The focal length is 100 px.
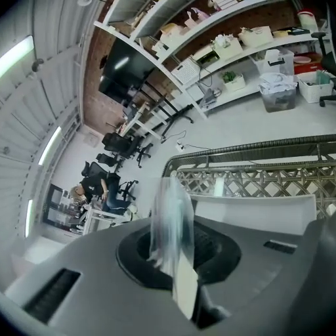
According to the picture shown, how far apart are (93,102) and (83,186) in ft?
8.551

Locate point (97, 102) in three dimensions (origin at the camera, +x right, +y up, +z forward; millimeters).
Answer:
(-2148, 1947, 2320)

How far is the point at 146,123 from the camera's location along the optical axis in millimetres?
2703

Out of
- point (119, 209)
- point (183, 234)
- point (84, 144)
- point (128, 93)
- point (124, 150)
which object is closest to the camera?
point (183, 234)

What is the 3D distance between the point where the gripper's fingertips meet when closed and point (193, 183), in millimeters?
203

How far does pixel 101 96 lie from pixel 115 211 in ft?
9.597

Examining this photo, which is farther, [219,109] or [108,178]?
[108,178]

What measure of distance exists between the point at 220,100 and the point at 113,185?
2.153 m

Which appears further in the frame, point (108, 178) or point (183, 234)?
point (108, 178)

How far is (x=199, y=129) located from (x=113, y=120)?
10.039 ft

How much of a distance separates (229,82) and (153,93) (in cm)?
149.2

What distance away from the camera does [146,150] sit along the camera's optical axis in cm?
259.2

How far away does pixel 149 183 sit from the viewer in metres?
1.799

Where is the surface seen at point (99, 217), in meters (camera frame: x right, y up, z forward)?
(-1.860, -1.348, 2.233)

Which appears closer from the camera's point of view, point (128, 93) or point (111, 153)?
point (128, 93)

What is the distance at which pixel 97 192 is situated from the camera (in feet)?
5.204

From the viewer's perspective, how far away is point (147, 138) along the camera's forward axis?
2.996 metres

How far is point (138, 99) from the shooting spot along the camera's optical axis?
1.975 m

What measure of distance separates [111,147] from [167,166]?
2304 mm

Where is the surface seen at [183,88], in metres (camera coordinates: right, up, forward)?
(0.180, 0.991, 1.030)

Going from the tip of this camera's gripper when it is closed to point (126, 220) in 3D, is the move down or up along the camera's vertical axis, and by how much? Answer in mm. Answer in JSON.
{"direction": "down", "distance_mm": 969}

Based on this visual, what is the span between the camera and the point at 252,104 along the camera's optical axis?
2.687 ft

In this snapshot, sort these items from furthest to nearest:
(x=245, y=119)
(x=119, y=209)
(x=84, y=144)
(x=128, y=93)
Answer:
(x=84, y=144), (x=119, y=209), (x=128, y=93), (x=245, y=119)

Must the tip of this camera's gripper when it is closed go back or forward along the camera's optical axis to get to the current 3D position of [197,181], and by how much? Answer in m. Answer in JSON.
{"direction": "forward", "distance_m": 0.184}

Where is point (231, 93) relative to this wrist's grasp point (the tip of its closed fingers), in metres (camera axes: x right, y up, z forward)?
(0.753, 0.970, 0.800)

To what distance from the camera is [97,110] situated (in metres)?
2.665

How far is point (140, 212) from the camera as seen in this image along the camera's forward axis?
1.610 meters
